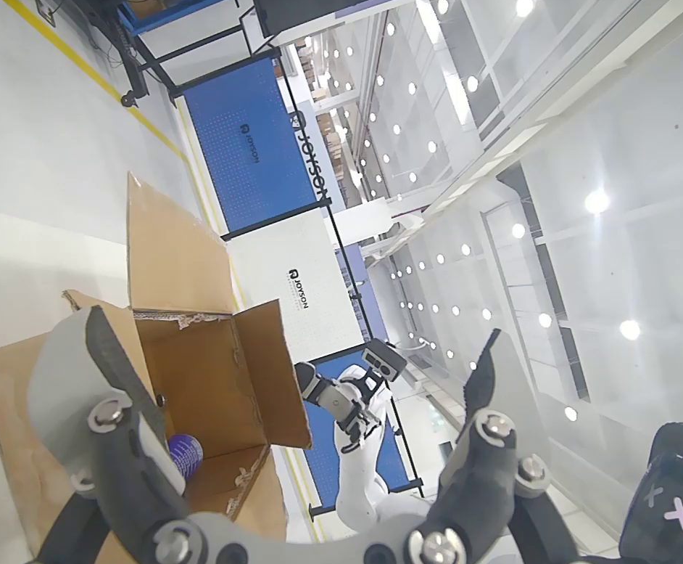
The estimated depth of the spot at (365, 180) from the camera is 6.9 meters.
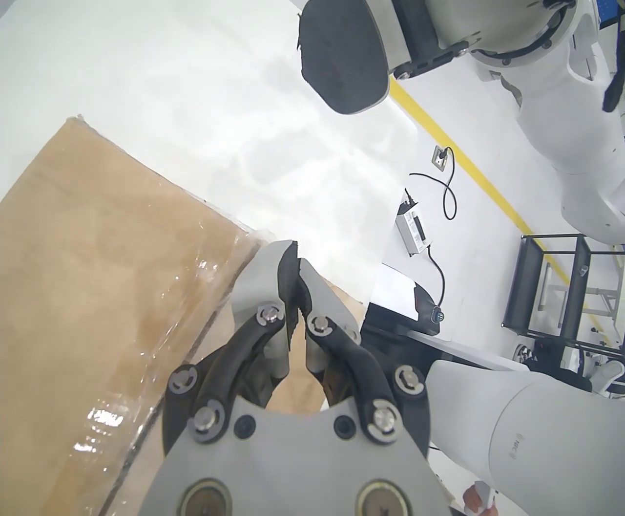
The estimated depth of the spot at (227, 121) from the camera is 0.3 meters.
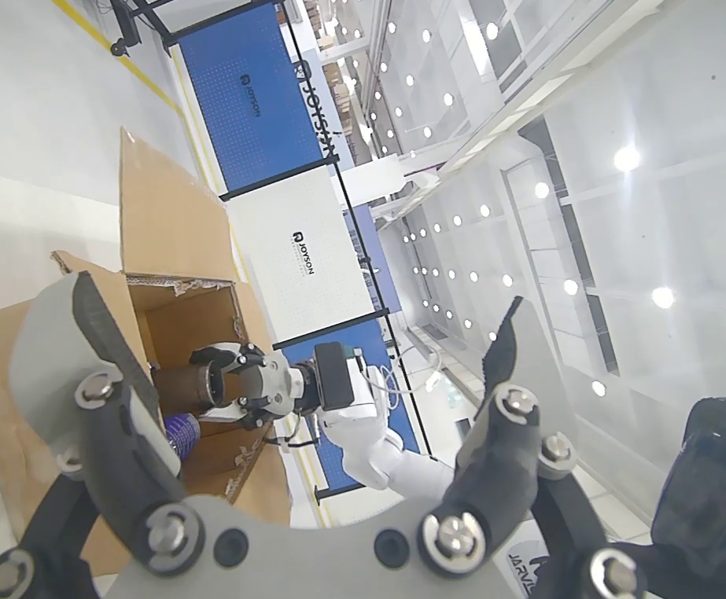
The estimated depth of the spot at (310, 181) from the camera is 3.1 meters.
